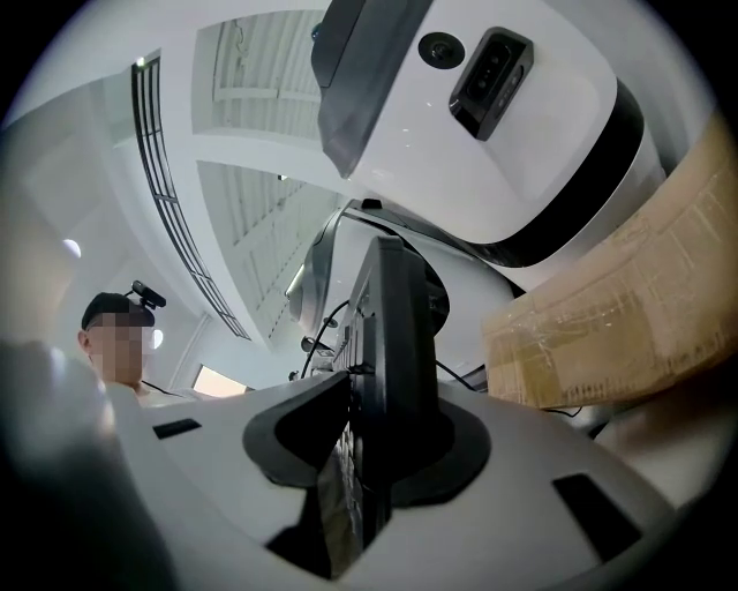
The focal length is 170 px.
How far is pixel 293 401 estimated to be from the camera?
0.07m

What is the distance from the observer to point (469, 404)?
66 millimetres

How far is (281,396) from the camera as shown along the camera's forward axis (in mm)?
70

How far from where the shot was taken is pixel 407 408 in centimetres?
5.8

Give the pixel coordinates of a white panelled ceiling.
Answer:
(230, 68)
